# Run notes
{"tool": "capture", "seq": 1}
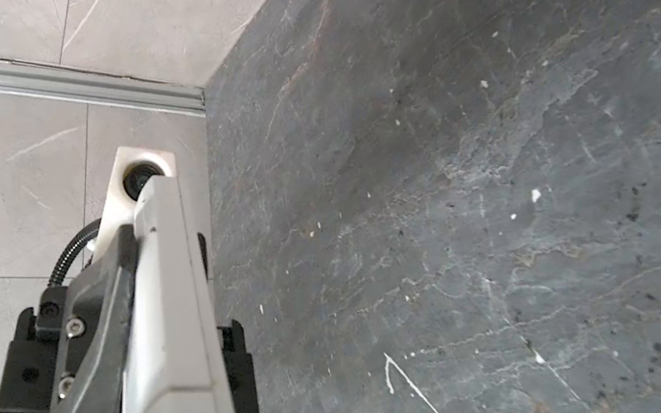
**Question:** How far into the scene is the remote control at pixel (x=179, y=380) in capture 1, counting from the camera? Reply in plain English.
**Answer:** Looks like 3 inches.

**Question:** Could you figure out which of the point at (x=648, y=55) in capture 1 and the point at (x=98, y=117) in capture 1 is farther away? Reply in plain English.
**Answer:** I'd go with the point at (x=98, y=117) in capture 1.

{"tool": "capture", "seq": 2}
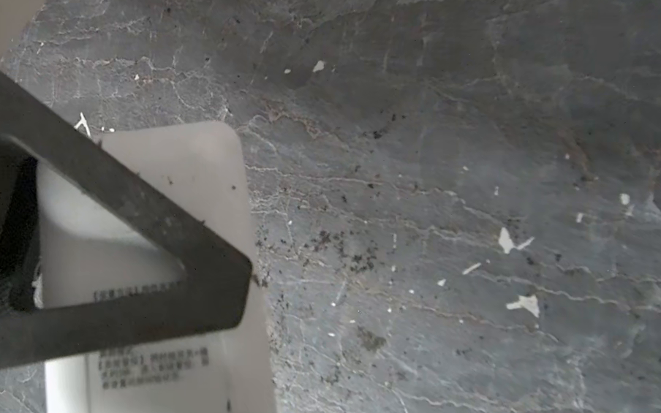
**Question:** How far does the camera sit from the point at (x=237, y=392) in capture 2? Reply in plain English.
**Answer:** Approximately 4 inches.

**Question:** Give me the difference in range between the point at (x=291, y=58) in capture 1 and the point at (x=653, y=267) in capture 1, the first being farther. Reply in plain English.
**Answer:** Around 10 inches, I think.

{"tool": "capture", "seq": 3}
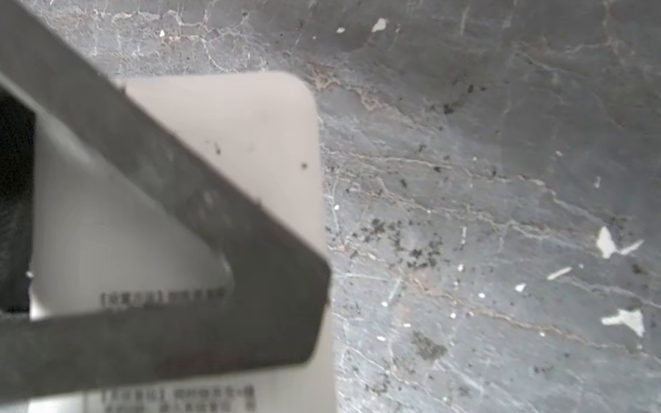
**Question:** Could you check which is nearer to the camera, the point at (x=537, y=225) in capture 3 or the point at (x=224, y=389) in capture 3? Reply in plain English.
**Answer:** Looks like the point at (x=224, y=389) in capture 3.

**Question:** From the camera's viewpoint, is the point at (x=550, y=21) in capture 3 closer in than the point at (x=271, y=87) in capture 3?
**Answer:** No

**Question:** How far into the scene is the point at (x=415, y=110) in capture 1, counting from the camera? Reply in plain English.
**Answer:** Estimated at 15 inches.

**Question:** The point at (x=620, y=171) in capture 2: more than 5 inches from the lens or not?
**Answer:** Yes

